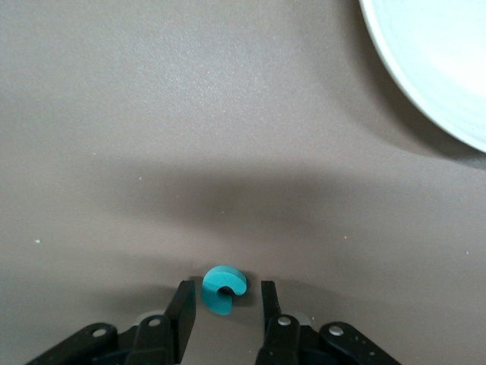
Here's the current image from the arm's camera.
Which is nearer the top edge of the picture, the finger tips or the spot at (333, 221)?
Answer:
the spot at (333, 221)
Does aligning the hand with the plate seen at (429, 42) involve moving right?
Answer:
yes
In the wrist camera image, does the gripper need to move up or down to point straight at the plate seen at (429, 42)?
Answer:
up
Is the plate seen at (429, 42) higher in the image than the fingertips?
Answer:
yes
